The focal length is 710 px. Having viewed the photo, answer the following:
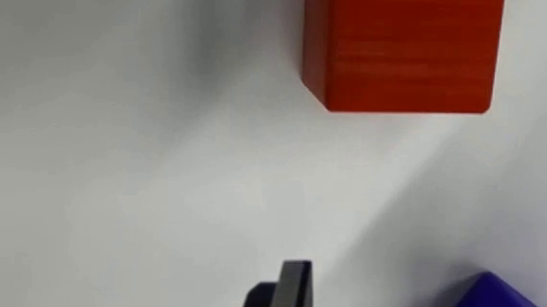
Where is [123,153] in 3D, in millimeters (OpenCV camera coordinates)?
(-49, 0, 247)

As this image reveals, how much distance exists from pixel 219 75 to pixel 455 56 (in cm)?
8.0

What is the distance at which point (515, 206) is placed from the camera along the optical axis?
10.66 inches

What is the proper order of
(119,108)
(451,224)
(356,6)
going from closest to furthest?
(356,6)
(119,108)
(451,224)

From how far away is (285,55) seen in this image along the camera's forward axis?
24.3cm

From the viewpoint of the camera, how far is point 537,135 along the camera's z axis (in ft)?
0.86

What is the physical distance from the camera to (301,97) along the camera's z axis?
0.25m

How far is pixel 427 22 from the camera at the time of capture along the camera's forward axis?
0.20 metres

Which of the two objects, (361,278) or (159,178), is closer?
(159,178)

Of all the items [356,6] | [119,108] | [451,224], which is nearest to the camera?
[356,6]

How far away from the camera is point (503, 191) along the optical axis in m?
0.27

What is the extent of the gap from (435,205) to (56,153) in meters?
0.14

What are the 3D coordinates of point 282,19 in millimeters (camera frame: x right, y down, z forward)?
(4, -44, 240)

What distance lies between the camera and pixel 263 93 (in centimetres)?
24.6

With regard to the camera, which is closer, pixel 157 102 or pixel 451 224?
pixel 157 102

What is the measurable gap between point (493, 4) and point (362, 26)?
0.04 meters

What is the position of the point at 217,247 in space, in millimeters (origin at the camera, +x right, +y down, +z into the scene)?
(-20, 35, 260)

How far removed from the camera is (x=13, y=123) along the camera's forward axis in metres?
0.24

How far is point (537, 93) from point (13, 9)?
0.18 m

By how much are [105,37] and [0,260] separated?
0.09 metres

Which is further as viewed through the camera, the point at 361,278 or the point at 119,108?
the point at 361,278

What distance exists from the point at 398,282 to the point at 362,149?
0.06 meters

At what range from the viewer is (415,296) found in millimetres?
277
